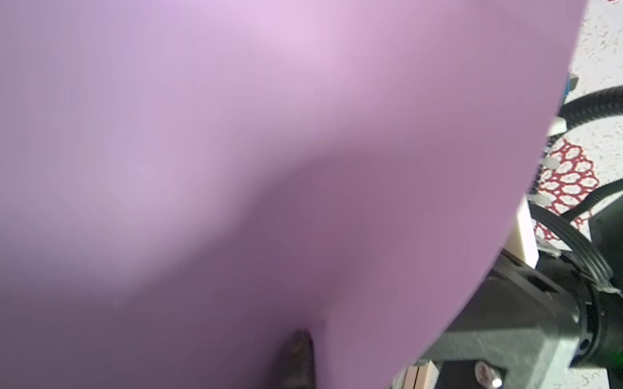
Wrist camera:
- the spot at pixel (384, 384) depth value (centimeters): 8
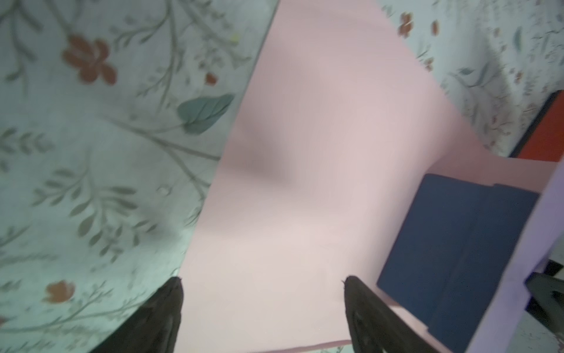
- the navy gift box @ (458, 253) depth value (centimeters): 17
